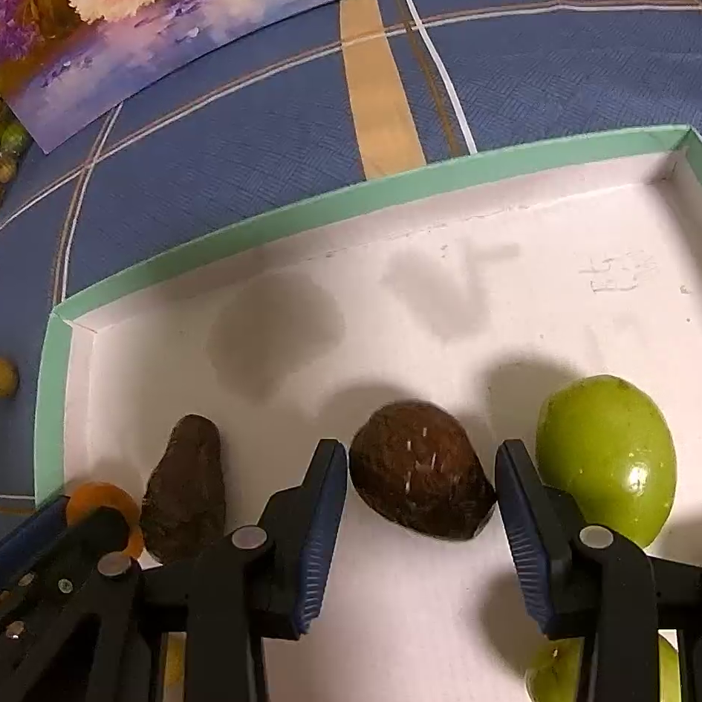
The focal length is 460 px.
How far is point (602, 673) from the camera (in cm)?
4.5
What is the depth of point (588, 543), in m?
0.07
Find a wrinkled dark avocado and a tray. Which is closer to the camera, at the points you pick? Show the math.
Wrinkled dark avocado: at (416, 469), depth ~ 11.0 cm
Tray: at (469, 285), depth ~ 15.9 cm
Compare the depths: 11.0 < 15.9
Closer to the camera: wrinkled dark avocado
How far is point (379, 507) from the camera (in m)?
0.12
